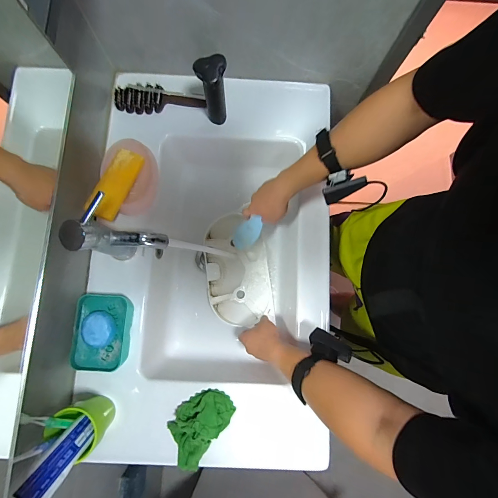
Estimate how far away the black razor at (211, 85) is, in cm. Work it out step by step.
Edge pixels: (201, 57), (222, 124)
True span across the line of sight ~ 13.9 cm
Apparent span = sqrt((222 - 201)**2 + (124 - 57)**2) = 70 px
Focal length ~ 290 px
Depth = focal length * true span / apparent span = 290 * 13.9 / 70 = 57.6 cm
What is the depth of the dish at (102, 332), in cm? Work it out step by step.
Edge pixels: (102, 293), (102, 371)
True span across the line of sight ~ 14.7 cm
Apparent span = 371 - 293 = 78 px
Depth = focal length * true span / apparent span = 290 * 14.7 / 78 = 54.7 cm
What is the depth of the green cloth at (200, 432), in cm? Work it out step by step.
Edge pixels: (227, 395), (178, 466)
True span across the line of sight ~ 16.0 cm
Apparent span = sqrt((227 - 178)**2 + (466 - 395)**2) = 86 px
Depth = focal length * true span / apparent span = 290 * 16.0 / 86 = 54.0 cm
